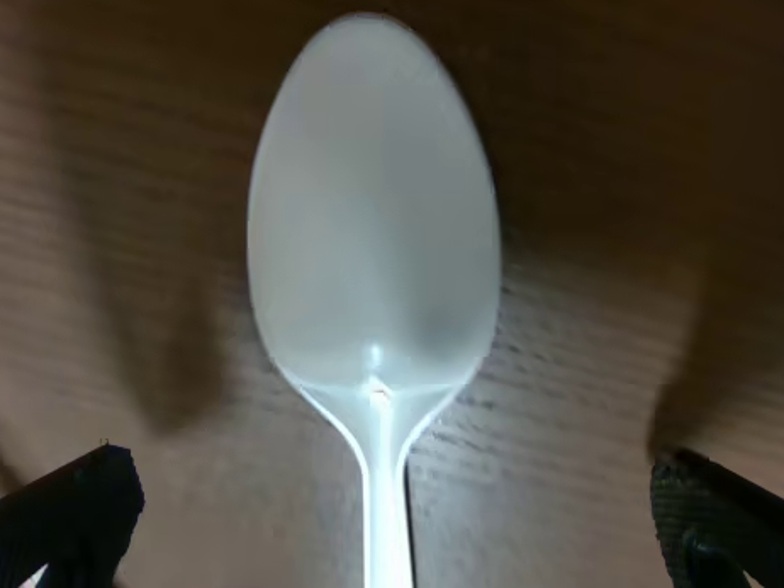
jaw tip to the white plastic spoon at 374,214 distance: 5 centimeters
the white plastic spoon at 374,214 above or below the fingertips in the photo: above
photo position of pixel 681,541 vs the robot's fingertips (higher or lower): lower
